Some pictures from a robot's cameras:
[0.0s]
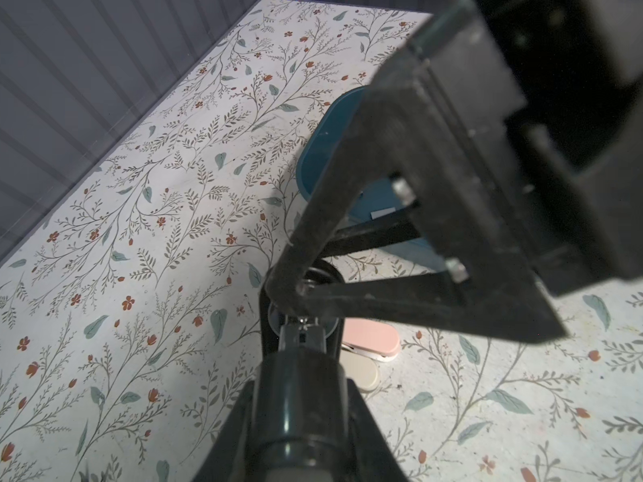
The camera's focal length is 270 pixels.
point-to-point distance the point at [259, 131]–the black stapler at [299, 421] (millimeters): 403
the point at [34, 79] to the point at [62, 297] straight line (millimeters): 296
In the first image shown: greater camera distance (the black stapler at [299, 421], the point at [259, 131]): point at [259, 131]
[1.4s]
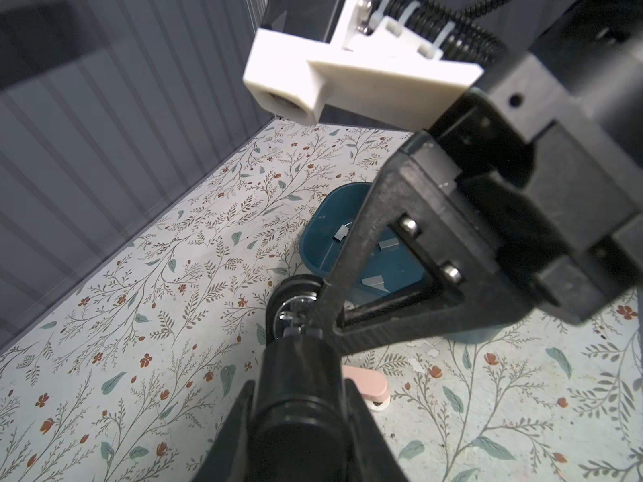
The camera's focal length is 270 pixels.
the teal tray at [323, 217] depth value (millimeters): 393
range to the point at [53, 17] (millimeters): 366
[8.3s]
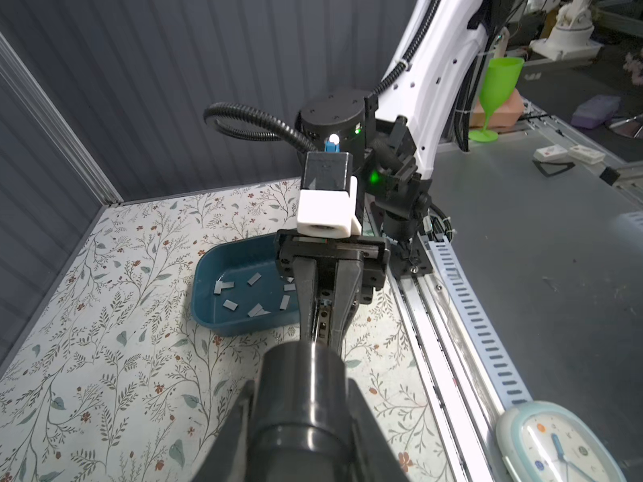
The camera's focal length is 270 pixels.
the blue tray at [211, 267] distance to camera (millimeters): 502
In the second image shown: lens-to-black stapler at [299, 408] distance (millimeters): 65
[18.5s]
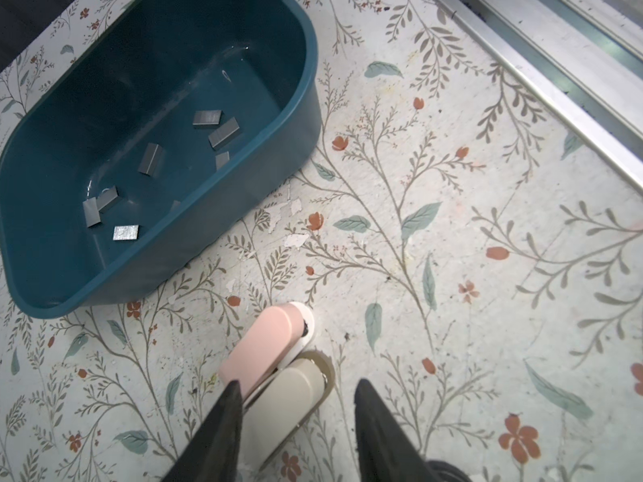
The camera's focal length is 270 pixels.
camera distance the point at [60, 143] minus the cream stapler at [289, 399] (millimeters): 80
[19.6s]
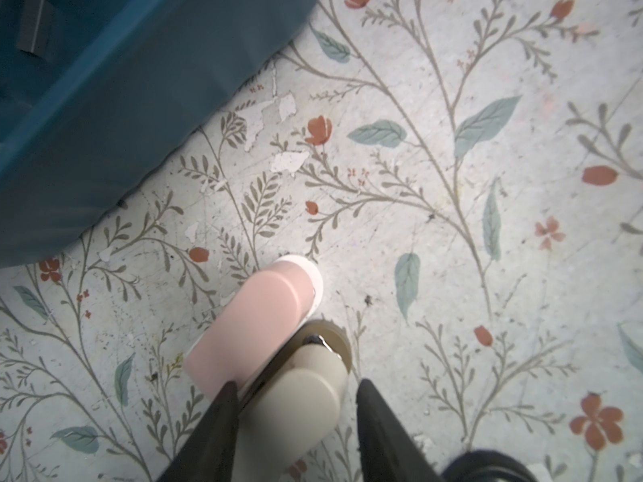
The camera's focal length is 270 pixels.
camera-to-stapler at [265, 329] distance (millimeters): 87
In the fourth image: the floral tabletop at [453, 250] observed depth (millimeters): 168
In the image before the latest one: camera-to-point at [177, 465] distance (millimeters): 59
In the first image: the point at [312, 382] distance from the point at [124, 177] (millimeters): 473
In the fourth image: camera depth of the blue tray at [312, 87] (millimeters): 141
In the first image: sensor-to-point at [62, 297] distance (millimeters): 323
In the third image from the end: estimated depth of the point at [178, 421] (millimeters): 376
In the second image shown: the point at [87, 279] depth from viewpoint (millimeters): 460
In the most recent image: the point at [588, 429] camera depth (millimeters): 114
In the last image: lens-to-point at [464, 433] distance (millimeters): 118
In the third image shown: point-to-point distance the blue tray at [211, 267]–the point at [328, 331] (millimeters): 361
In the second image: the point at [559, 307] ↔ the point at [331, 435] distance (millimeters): 69
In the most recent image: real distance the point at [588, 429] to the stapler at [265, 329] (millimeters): 130
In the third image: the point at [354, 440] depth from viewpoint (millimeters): 70
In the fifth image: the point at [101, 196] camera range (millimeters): 114
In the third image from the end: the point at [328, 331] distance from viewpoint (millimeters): 215
